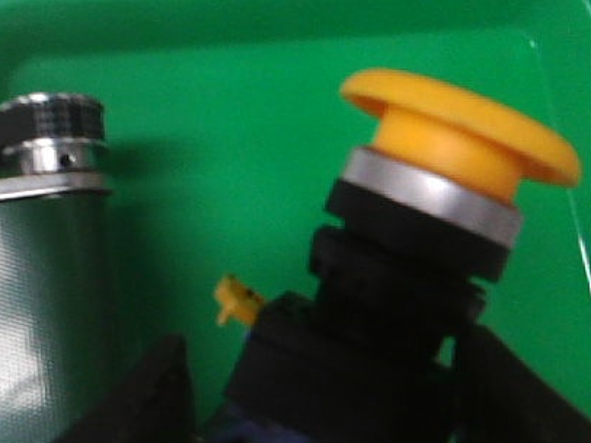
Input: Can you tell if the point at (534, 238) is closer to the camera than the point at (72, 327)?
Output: No.
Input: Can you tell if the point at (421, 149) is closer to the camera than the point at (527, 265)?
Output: Yes.
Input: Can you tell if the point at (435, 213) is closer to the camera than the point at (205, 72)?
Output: Yes.
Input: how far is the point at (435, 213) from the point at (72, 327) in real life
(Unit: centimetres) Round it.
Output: About 12 cm.
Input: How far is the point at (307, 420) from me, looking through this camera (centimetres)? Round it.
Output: About 10 cm.
